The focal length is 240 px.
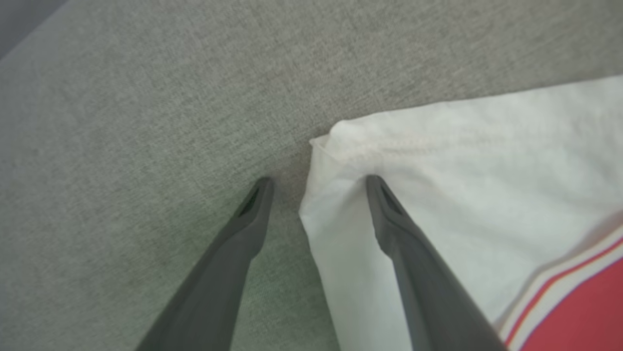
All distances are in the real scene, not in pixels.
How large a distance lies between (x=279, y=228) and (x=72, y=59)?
0.117 m

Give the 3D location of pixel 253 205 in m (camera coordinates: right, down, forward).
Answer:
(-0.021, 0.014, 0.087)

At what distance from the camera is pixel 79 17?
9.3cm

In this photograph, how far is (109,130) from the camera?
3.95 inches

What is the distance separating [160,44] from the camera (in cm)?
9.6

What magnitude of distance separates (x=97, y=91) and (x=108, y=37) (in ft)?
0.077

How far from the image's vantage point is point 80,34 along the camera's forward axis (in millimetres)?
94

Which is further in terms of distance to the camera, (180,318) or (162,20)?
(162,20)

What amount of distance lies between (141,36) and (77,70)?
0.033m

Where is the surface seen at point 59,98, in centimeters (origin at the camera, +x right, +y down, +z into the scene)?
(-11.3, -3.0, 9.9)

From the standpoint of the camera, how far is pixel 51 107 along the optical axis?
3.94 inches

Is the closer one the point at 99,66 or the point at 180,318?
the point at 180,318

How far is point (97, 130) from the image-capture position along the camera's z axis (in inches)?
3.95

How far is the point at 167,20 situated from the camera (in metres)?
0.094

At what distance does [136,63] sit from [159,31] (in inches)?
0.65

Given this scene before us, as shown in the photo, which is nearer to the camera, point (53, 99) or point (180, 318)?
point (180, 318)

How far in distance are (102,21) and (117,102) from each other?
3.3 cm

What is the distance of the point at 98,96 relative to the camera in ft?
0.326

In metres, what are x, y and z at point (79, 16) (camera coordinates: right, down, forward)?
(-0.098, -0.063, 0.093)

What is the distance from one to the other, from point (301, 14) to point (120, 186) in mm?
106

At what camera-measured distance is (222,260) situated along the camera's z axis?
6.6 centimetres
